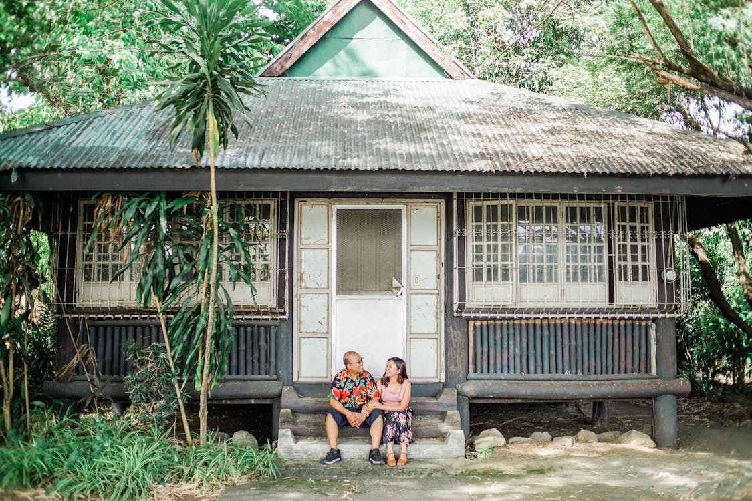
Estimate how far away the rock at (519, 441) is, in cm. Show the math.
Endpoints: (507, 441), (531, 439)
Actual span ≈ 26.8 cm
Apparent span = √((531 - 507)² + (441 - 439)²) = 24 px
Focal length ≈ 580 px
Depth = focal length × actual span / apparent span = 580 × 26.8 / 24 = 647.7 cm
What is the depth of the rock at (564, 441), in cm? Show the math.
Endpoints: (552, 441), (574, 441)
Actual span ≈ 25.6 cm
Apparent span = 574 - 552 = 22 px
Depth = focal length × actual span / apparent span = 580 × 25.6 / 22 = 674.9 cm
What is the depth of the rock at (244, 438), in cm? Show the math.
Endpoints: (230, 438), (257, 441)
Actual span ≈ 28.3 cm
Apparent span = √((257 - 230)² + (441 - 438)²) = 27 px
Depth = focal length × actual span / apparent span = 580 × 28.3 / 27 = 607.9 cm
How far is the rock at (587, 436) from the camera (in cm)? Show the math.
Endpoints: (574, 436), (597, 437)
Actual span ≈ 26.0 cm
Apparent span = √((597 - 574)² + (437 - 436)²) = 23 px
Depth = focal length × actual span / apparent span = 580 × 26.0 / 23 = 655.7 cm
